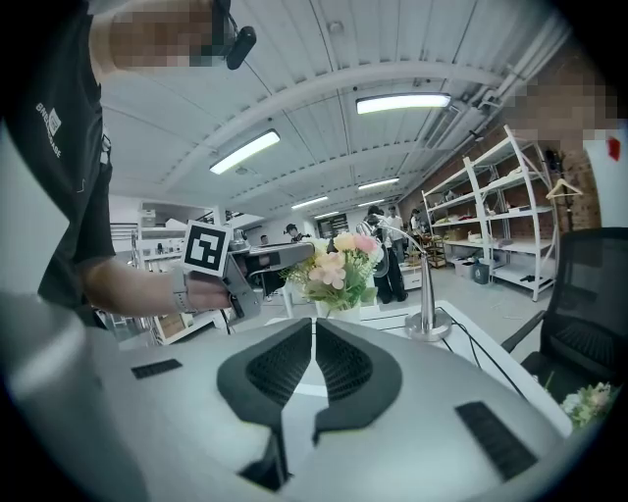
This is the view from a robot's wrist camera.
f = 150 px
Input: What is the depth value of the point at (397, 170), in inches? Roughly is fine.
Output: about 153 inches
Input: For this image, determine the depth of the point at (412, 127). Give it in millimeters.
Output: about 2004 millimeters
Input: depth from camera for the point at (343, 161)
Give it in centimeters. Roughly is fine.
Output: about 296 centimeters
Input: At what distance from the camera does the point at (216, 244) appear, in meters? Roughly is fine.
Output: about 0.17 meters
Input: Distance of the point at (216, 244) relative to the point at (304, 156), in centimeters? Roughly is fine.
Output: about 313 centimeters
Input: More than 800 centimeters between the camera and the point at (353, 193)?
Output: no
